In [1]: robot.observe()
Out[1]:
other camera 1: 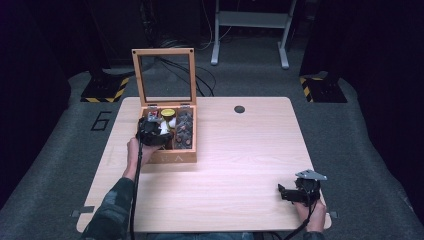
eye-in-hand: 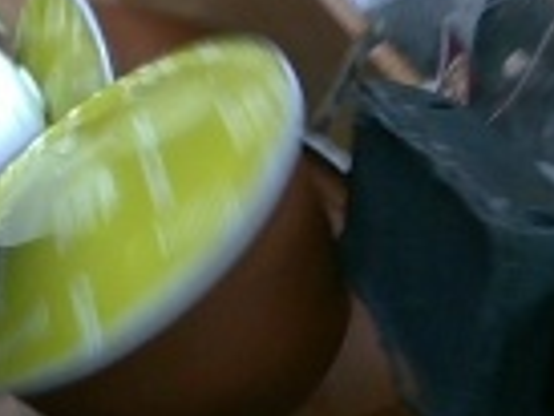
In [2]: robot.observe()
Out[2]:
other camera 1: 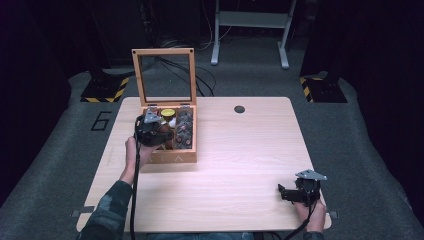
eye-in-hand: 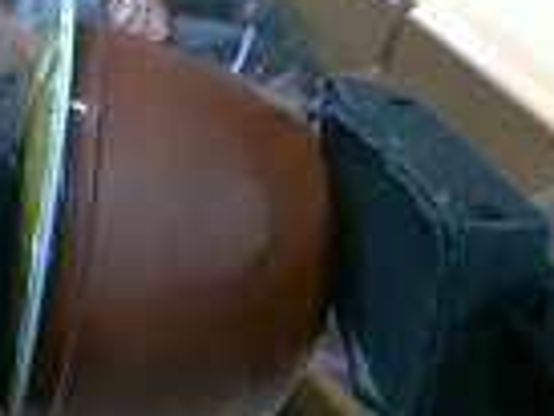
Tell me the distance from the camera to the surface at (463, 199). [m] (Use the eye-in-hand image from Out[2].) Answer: 0.082
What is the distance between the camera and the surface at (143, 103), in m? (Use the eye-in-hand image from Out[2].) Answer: 0.088
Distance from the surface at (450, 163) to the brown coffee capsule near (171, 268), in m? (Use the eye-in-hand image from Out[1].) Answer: 0.027
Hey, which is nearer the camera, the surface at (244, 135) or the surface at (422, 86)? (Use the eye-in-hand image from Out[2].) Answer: surface at (244, 135)
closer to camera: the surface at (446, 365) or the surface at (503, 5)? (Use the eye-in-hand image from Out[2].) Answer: surface at (446, 365)
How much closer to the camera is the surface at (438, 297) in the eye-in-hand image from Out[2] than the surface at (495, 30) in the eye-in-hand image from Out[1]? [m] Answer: 0.075
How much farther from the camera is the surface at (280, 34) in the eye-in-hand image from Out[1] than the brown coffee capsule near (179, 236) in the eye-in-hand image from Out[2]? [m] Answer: 0.048
